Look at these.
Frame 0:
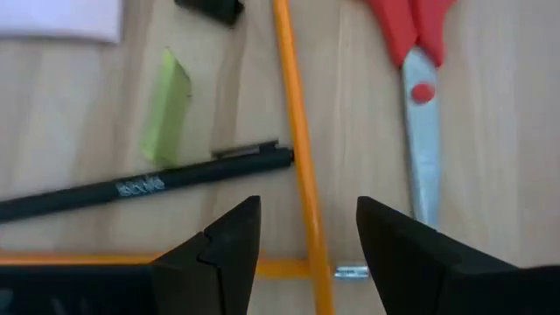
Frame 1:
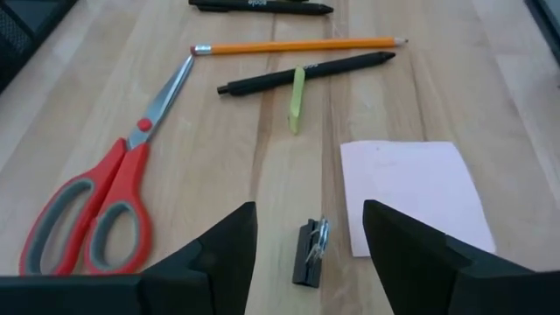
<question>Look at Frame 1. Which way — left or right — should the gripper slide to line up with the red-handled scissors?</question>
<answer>Left</answer>
